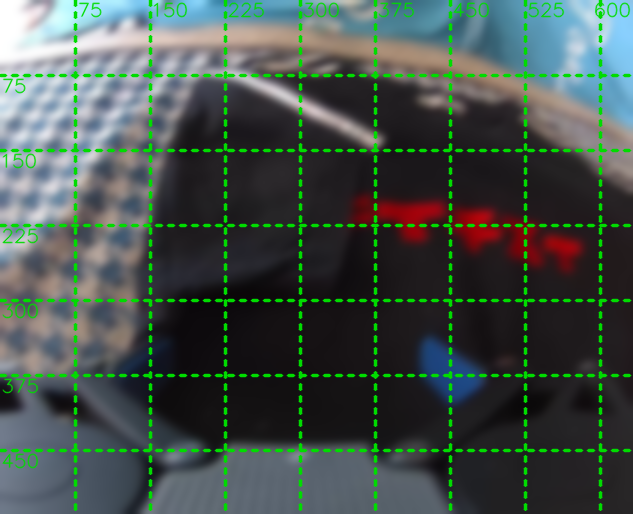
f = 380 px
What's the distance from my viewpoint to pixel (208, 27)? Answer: 275 mm
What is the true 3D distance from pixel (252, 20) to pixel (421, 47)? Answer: 158 mm
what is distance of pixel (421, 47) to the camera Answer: 313 mm
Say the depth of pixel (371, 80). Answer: 272 mm
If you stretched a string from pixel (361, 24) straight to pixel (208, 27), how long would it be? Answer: 139 mm
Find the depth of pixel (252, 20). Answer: 284 mm
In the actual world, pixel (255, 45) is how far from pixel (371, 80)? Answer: 103 mm
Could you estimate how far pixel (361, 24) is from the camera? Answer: 305 mm
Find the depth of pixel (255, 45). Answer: 284 mm
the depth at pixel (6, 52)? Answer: 242 mm
